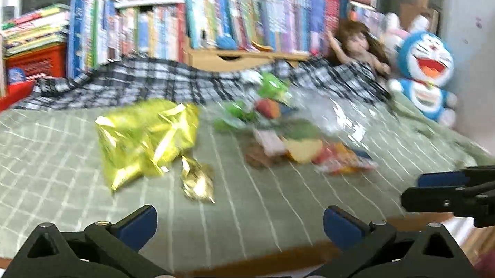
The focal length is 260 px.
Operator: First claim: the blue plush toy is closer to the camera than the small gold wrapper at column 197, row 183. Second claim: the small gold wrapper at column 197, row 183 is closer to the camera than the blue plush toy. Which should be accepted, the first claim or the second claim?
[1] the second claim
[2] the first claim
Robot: [1]
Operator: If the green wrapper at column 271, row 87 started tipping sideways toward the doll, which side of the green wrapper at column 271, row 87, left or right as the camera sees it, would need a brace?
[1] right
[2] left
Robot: [1]
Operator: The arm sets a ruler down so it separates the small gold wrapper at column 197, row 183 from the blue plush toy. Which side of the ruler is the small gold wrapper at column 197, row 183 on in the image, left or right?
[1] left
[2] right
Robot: [1]
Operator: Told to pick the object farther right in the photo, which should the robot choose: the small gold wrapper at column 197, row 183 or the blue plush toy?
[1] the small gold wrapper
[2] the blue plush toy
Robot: [2]
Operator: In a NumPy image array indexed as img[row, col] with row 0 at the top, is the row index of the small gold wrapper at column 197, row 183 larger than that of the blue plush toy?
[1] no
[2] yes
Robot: [2]
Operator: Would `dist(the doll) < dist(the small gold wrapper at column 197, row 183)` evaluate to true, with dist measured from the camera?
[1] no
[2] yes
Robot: [1]
